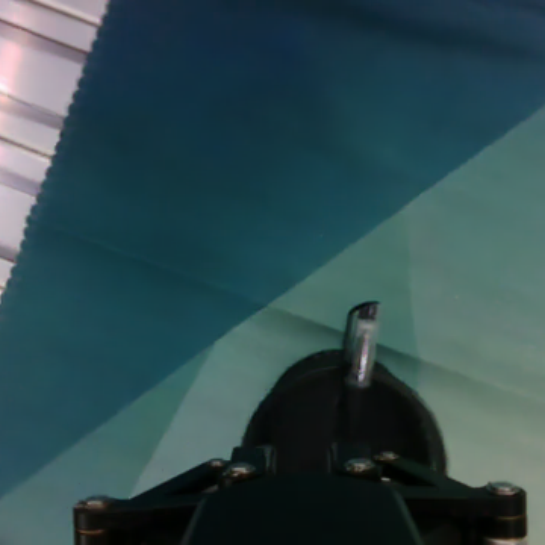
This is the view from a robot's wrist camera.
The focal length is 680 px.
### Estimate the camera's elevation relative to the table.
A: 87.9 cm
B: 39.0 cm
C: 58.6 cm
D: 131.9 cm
B: 39.0 cm

